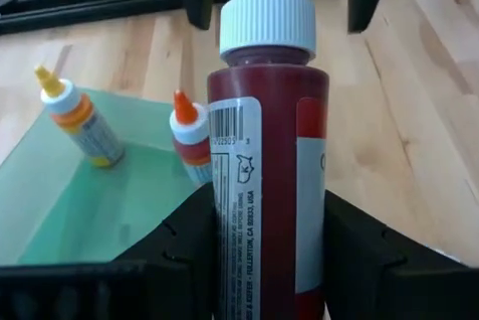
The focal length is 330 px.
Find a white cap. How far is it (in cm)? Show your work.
Location: (267, 16)
Edges: (221, 23), (314, 24)
Span in pixels = √((314 - 221)² + (24 - 23)²) = 93 px
True span ≈ 2.5 cm
Depth = focal length × true span / span in pixels = 330 × 2.5 / 93 = 8.9 cm
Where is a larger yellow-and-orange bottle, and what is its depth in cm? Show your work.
Location: (75, 115)
Edges: (62, 128), (91, 101)
Span in pixels = √((91 - 62)² + (128 - 101)²) = 40 px
True span ≈ 3.3 cm
Depth = focal length × true span / span in pixels = 330 × 3.3 / 40 = 27.2 cm
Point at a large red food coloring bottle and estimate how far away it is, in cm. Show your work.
Location: (269, 92)
Edges: (211, 138), (323, 138)
Span in pixels = 323 - 211 = 112 px
True span ≈ 2.9 cm
Depth = focal length × true span / span in pixels = 330 × 2.9 / 112 = 8.5 cm
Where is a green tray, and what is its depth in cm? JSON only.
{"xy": [59, 210], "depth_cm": 30.7}
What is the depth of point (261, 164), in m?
0.079
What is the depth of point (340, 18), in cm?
41.9
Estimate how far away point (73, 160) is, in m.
0.340
